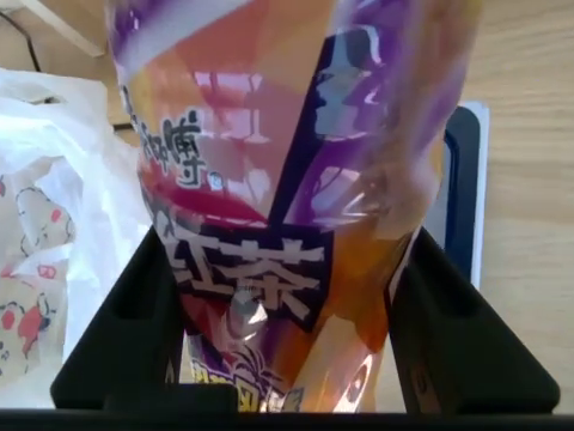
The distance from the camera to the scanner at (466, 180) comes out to 17.0 cm.
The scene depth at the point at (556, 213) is 21.6 cm.
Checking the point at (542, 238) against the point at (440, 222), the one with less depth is the point at (440, 222).
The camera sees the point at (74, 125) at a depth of 23.5 cm.
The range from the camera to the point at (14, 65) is 42.4 cm.
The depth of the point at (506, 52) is 24.1 cm.
